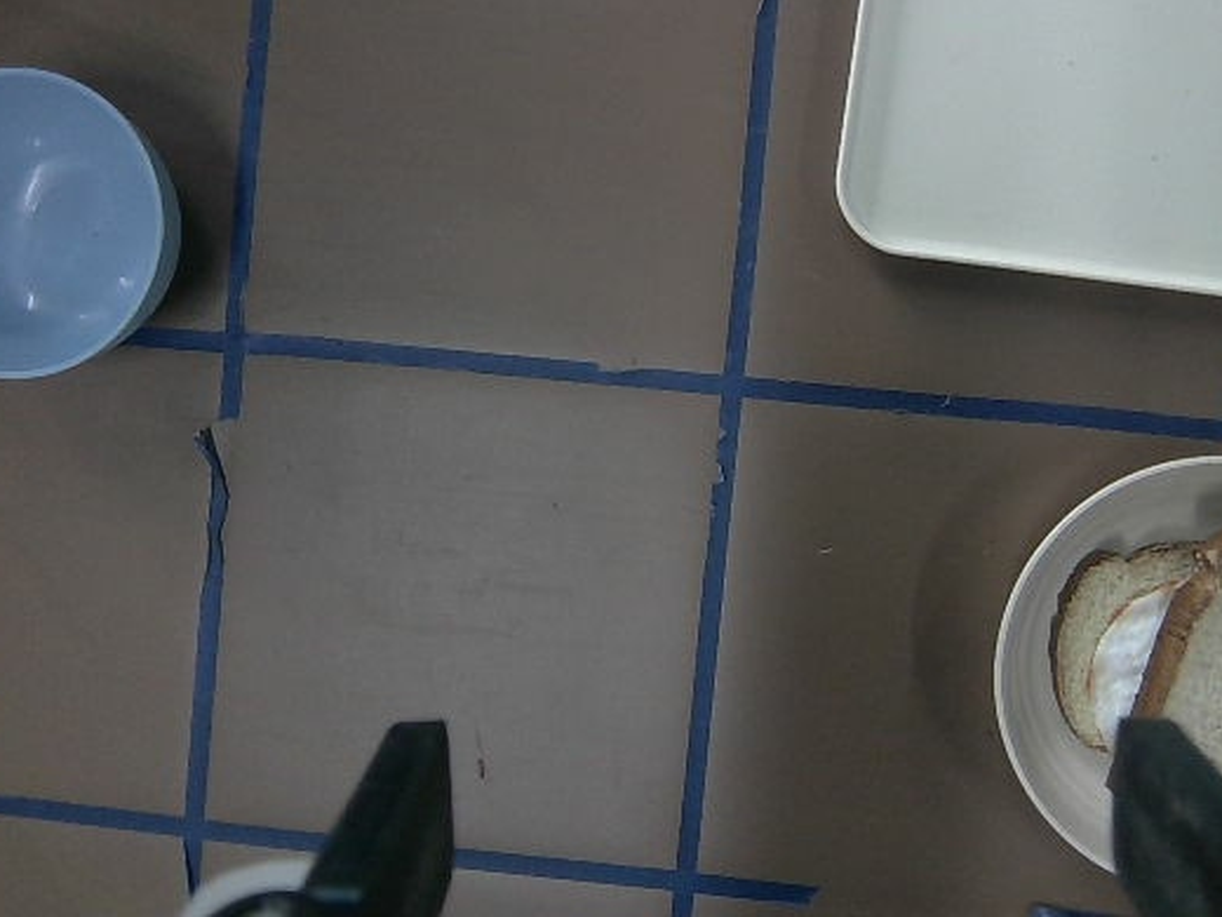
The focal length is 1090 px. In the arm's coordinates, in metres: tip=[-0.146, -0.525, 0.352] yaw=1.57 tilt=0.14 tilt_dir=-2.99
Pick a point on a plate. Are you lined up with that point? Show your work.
Plate: at (1185, 499)
Where the gripper would land: (739, 499)
Error right in the image ≈ 0.206 m
Error up in the image ≈ -0.004 m
Image right, in the arm's axes = (cos(yaw), sin(yaw)) = (cos(1.57), sin(1.57)) = (0.001, 1.000)
Image up, in the arm's axes = (-sin(yaw), cos(yaw)) = (-1.000, 0.001)
Move = error right × image right + error up × image up = 0.206 × (0.001, 1.000) + (-0.004) × (-1.000, 0.001) = (0.004, 0.206) m
Target = tip + move = (-0.146, -0.525) + (0.004, 0.206) = (-0.142, -0.319) m
Distance to move = √(0.004² + 0.206²) = 0.206 m
Lined up (within 0.02 m)? 0.206 ≥ 0.02, so no
